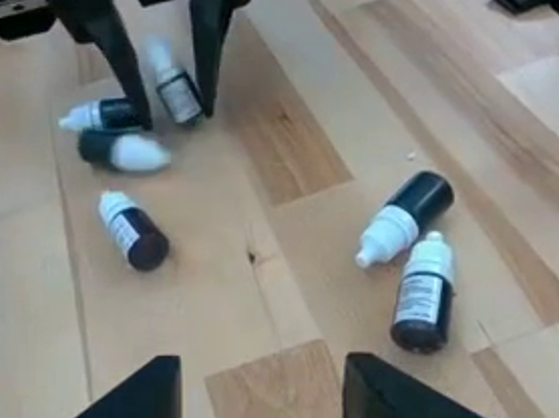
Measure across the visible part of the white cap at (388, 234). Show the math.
True size ≈ 2.7 cm
Opposite edges: (359, 263), (409, 214)
Size in the image = √((409 - 359)² + (263 - 214)²) = 70 px
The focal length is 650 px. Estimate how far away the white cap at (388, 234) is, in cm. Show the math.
Distance from the camera = focal length × true size / size in the image = 650 × 2.7 / 70 = 25.1 cm
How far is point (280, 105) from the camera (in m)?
0.34
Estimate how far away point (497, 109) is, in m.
0.30
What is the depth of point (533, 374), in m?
0.21
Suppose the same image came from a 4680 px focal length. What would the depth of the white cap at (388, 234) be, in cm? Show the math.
Distance from the camera = focal length × true size / size in the image = 4680 × 2.7 / 70 = 180.5 cm
